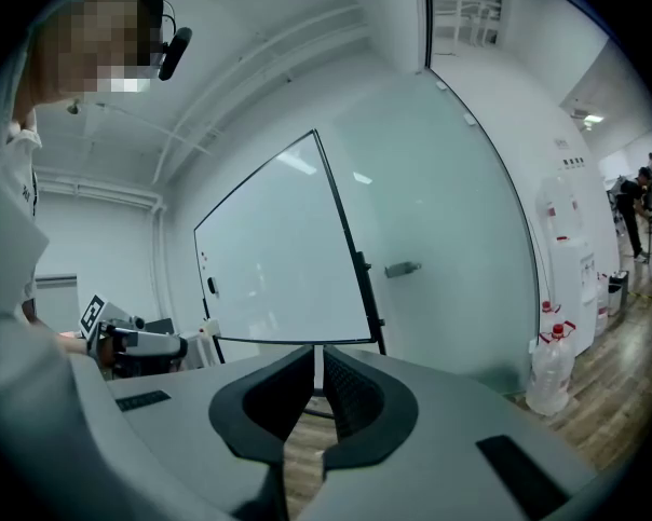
- What's the distance from my viewpoint to point (340, 113) in mm?
- 1025 millimetres
- Please tell me the depth of point (425, 186) as seen from the camera. [mm]
- 843 millimetres
- What depth would a depth sensor at the camera report for point (336, 311) in mm?
- 618 millimetres
- I need the depth offset of point (437, 301) relative to point (318, 200), please. [mm]
- 248 millimetres
- Depth of point (452, 135) from the viewer in mm?
- 676 millimetres
- Estimate depth: point (469, 208). [mm]
- 751 millimetres
